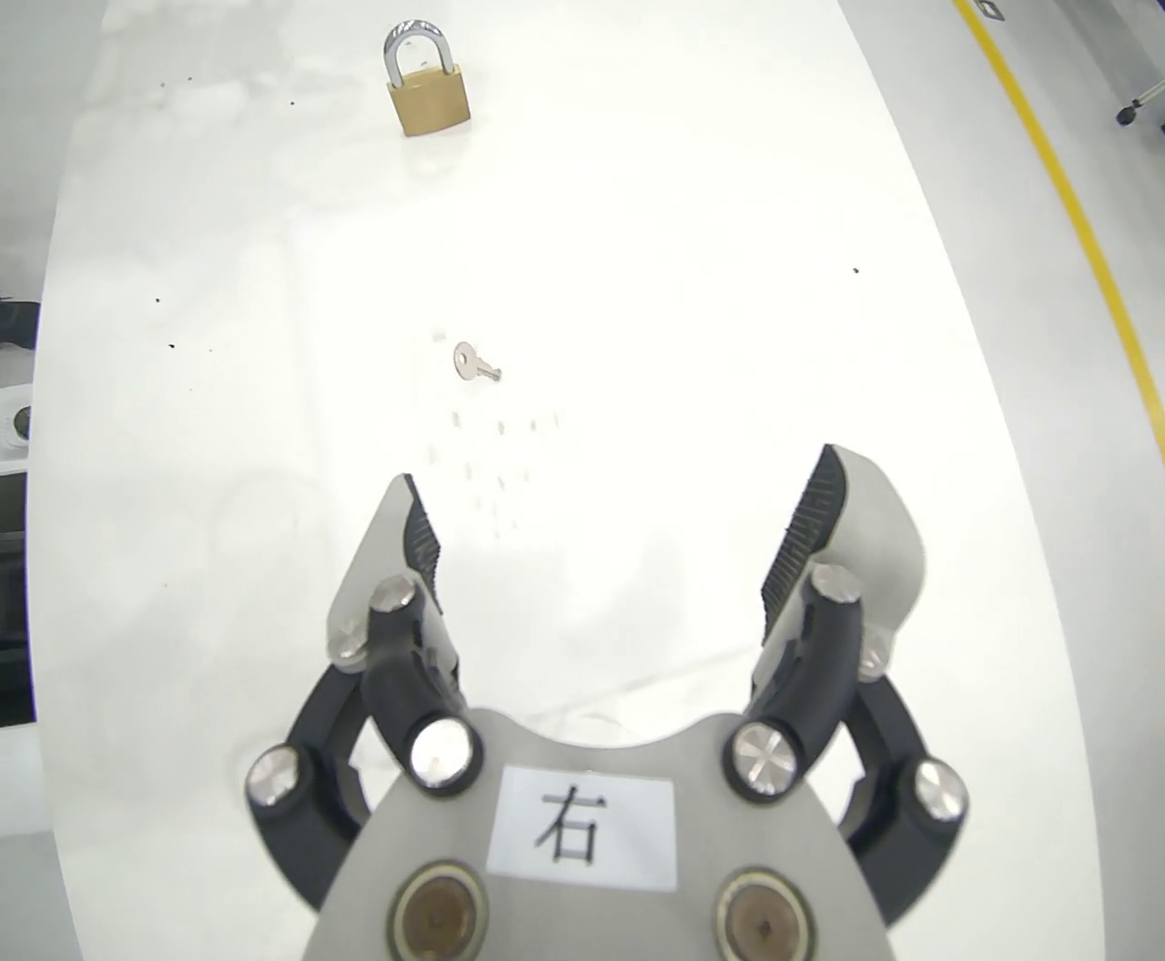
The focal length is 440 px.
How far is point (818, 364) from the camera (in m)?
0.257
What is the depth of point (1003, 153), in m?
1.203
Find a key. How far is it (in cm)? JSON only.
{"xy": [467, 361], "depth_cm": 24.3}
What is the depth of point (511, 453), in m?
0.234
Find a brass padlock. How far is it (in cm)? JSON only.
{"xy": [430, 101], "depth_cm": 25.6}
